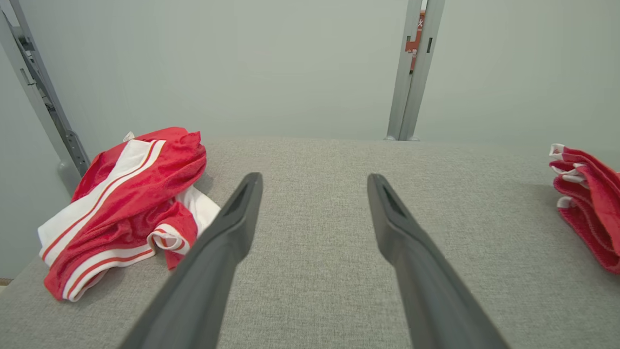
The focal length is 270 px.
please estimate depth for pixel [164, 5]
Round it. 60 cm, roughly.
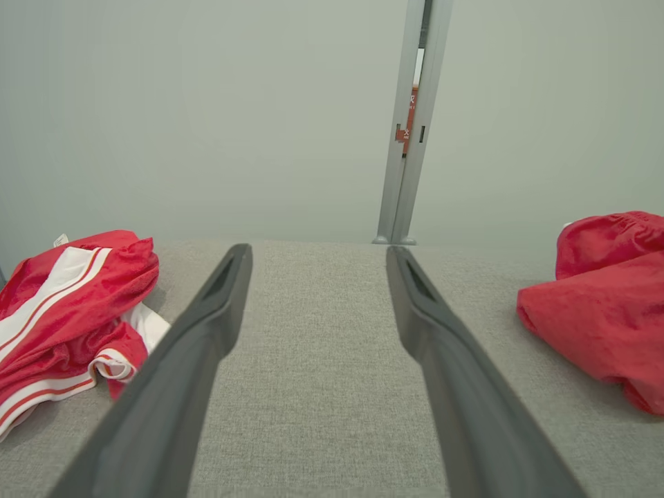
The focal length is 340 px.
please estimate depth for pixel [660, 323]
Round it. 25 cm, roughly.
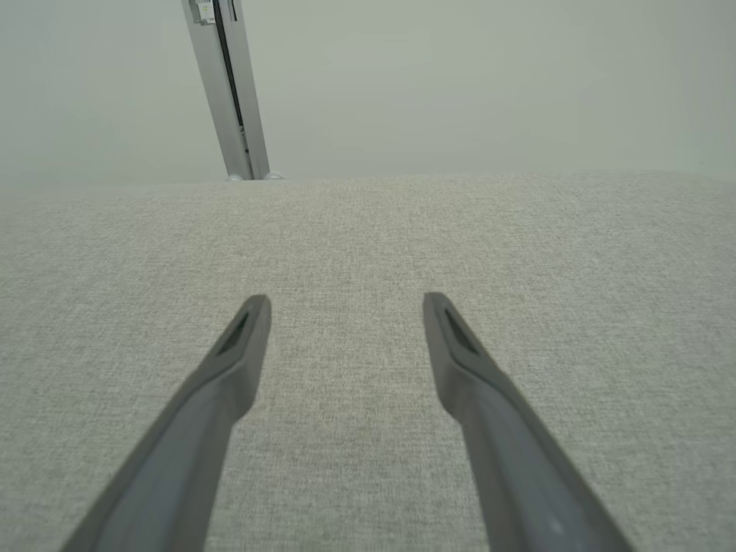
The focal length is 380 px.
please estimate depth for pixel [91, 177]
Round it. 64 cm, roughly.
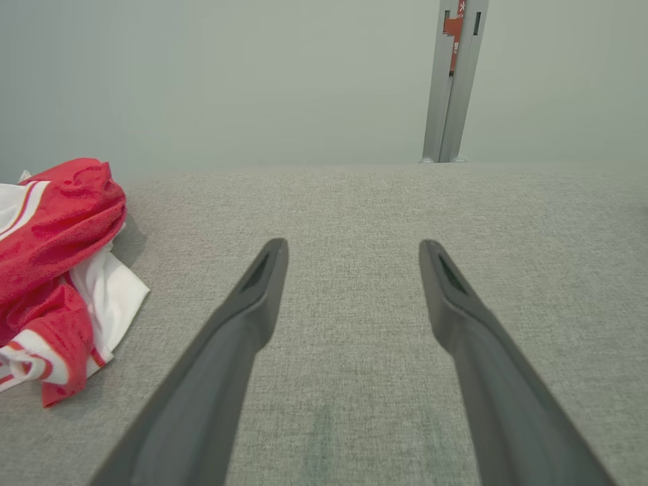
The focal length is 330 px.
please estimate depth for pixel [372, 300]
Round it. 20 cm, roughly.
